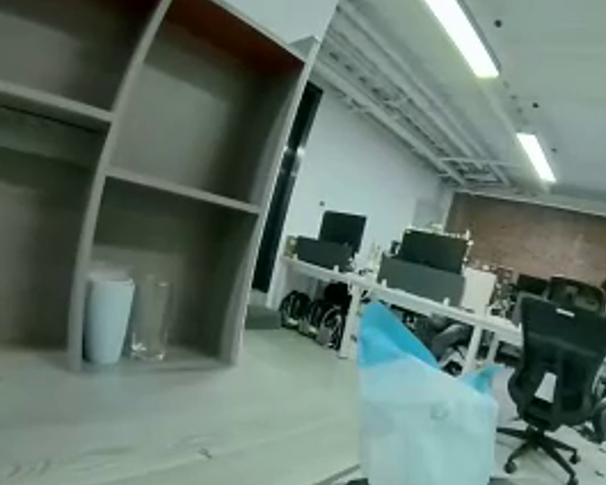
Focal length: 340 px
### Nearer to camera: the spot at pixel column 538, row 312, or the spot at pixel column 444, row 106?
the spot at pixel column 538, row 312

### Which of the spot at pixel column 378, row 291 and the spot at pixel column 506, row 332 is the camera farther from?
the spot at pixel column 378, row 291

### Let me check the distance from the spot at pixel column 378, row 291 to the spot at pixel column 538, row 312. Measure in m. Roughly is fine.
about 1.5 meters

